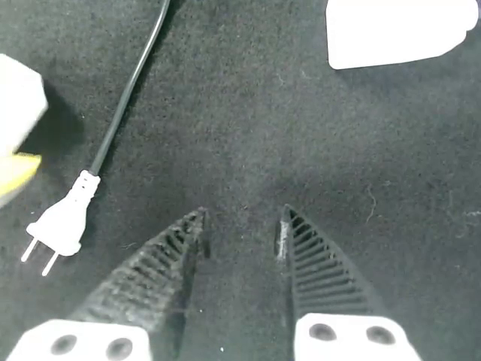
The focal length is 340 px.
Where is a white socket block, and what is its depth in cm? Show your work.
Pixel: (391, 31)
Edge pixels: (327, 34), (465, 34)
Size in the image = 465 - 327 = 138 px
Physical size: about 5.7 cm
Depth = focal length * physical size / size in the image = 340 * 5.7 / 138 = 14.0 cm
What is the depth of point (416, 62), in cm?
14.6
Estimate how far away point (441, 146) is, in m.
0.147
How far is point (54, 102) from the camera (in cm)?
16.5
